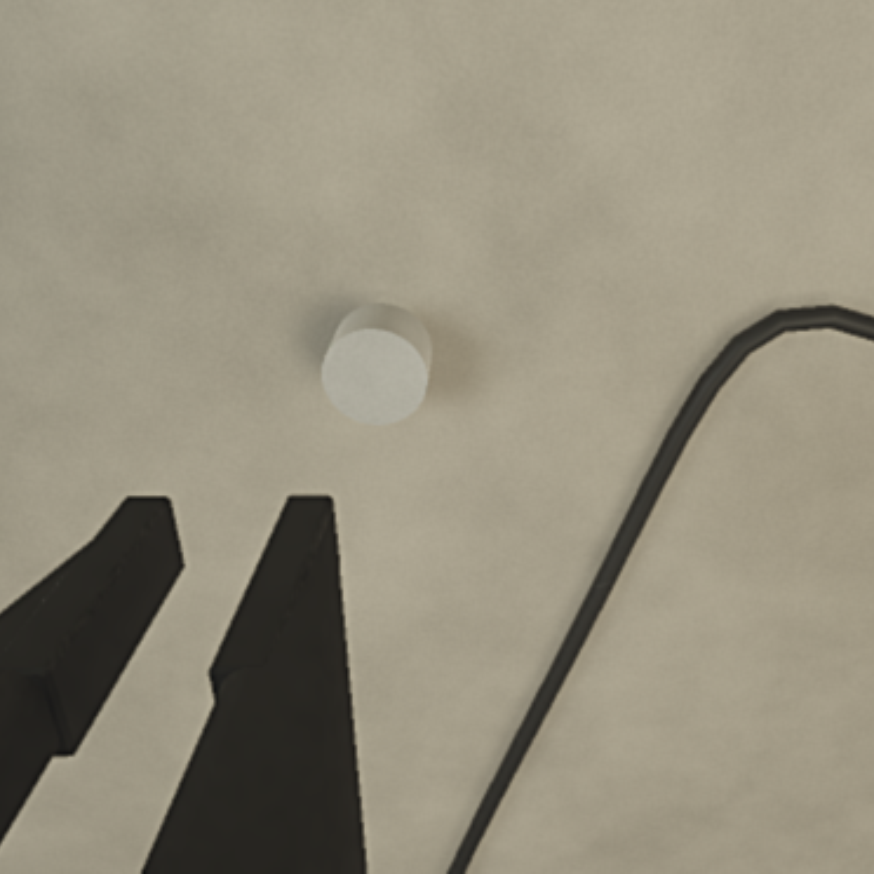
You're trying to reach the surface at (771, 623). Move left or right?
right

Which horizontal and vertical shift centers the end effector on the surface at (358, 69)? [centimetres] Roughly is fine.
1 cm to the right, 5 cm up

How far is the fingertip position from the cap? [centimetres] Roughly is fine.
roughly 8 cm

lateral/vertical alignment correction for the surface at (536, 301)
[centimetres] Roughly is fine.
4 cm to the right, 0 cm up

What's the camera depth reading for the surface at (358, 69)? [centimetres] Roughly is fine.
roughly 17 cm

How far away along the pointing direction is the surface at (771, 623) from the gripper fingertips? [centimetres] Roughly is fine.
roughly 10 cm

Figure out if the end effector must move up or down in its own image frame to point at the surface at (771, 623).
down

